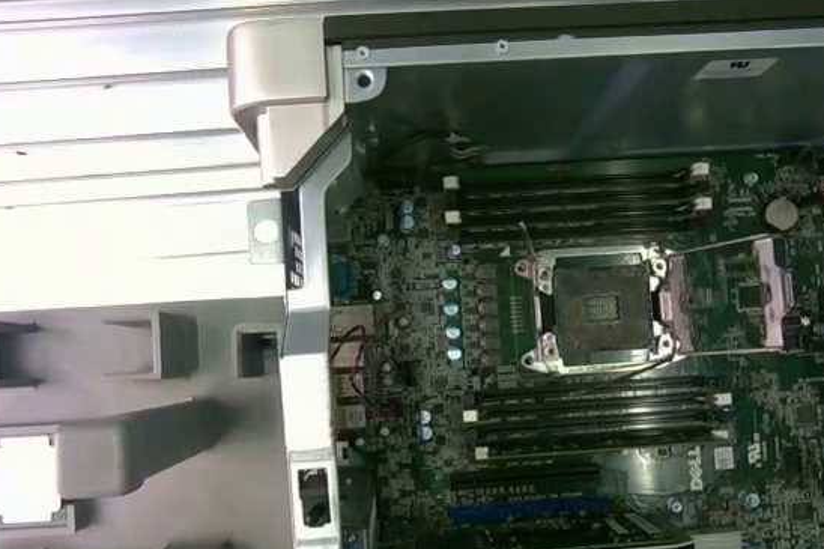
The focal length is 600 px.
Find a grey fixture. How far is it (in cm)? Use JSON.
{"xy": [160, 445], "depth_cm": 27.1}
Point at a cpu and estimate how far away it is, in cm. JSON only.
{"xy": [27, 480], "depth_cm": 34.6}
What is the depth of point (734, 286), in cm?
36.3
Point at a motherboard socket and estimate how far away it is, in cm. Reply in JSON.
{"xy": [594, 310], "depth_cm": 35.8}
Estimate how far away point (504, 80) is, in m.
0.23
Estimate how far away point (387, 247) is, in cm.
35.9
